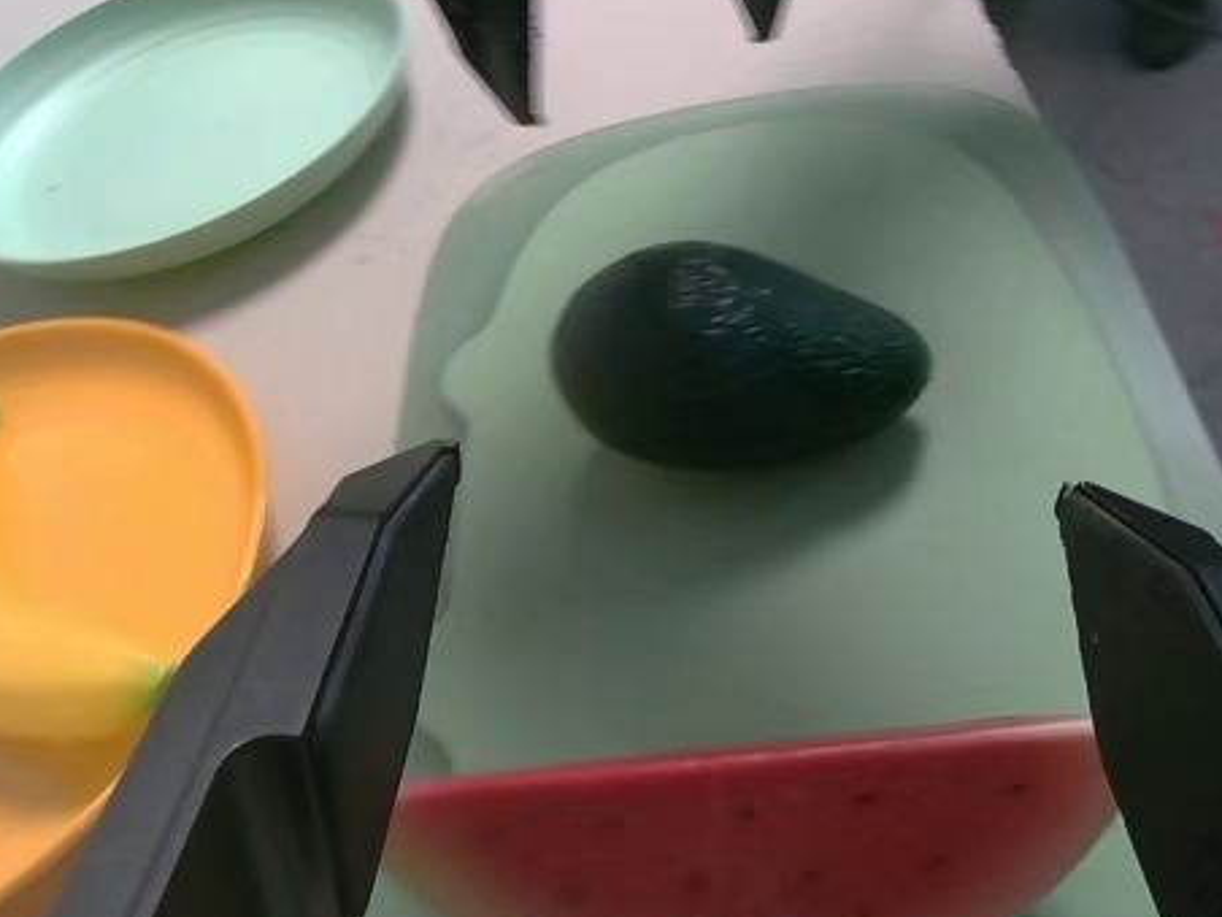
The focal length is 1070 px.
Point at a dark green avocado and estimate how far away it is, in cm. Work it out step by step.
Position in the image: (701, 355)
Opposite edges: (552, 354), (928, 354)
Apparent span = 928 - 552 = 376 px
Actual span ~ 8.5 cm
Distance from the camera = focal length * actual span / apparent span = 1070 * 8.5 / 376 = 24.2 cm
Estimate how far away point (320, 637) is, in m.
0.086
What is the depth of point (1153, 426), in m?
0.243
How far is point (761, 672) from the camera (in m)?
0.230
